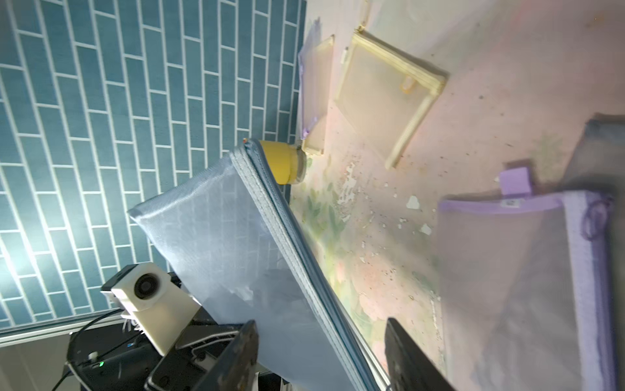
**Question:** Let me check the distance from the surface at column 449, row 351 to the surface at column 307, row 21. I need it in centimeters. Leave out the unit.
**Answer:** 71.2

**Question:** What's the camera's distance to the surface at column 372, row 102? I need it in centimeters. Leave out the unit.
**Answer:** 35.3

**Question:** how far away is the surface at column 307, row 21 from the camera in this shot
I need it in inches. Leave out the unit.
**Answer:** 23.0

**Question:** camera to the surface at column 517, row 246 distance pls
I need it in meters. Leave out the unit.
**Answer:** 0.189

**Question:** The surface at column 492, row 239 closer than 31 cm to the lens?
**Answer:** yes

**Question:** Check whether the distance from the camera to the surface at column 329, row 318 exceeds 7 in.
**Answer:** no

